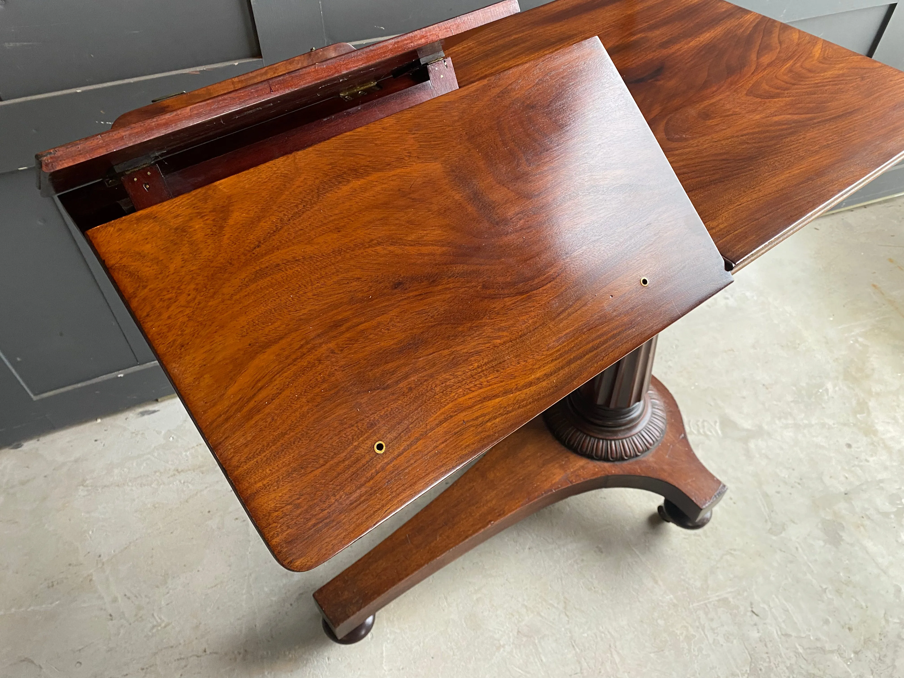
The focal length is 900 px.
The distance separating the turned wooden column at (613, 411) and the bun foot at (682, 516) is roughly 7 in.
